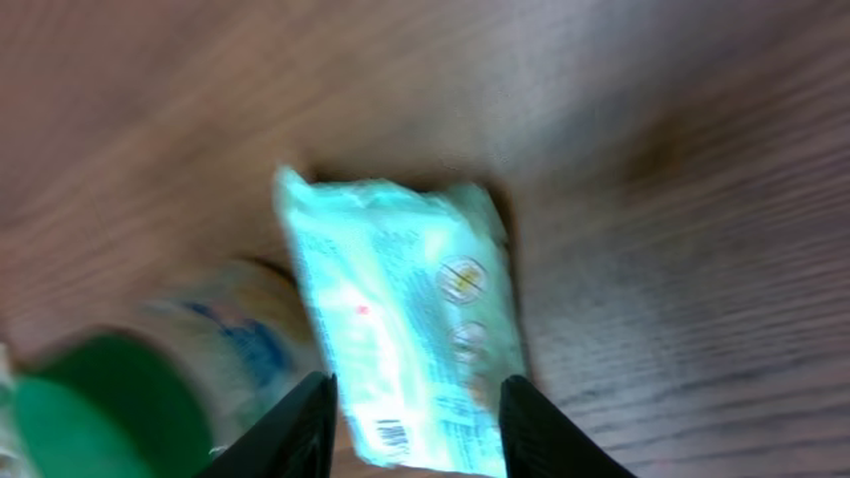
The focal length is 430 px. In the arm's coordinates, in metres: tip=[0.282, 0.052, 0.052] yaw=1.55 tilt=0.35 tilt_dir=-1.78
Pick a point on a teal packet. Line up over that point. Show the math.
Teal packet: pixel (400, 258)
Where the gripper would land: (465, 312)
Gap right in the image ≈ -0.019 m
Gap up in the image ≈ 0.016 m
Image right, in the arm's axes = (cos(yaw), sin(yaw)) = (cos(1.55), sin(1.55)) = (0.021, 1.000)
Image up, in the arm's axes = (-sin(yaw), cos(yaw)) = (-1.000, 0.021)
Move = gap right · image right + gap up · image up = -0.019 · (0.021, 1.000) + 0.016 · (-1.000, 0.021) = (-0.016, -0.019) m
Goal = tip + move = (0.282, 0.052) + (-0.016, -0.019) = (0.266, 0.033) m
Distance to move = √((-0.016)² + (-0.019)²) = 0.025 m
Lined up before moving (within 0.02 m)? 0.025 ≥ 0.02, so no
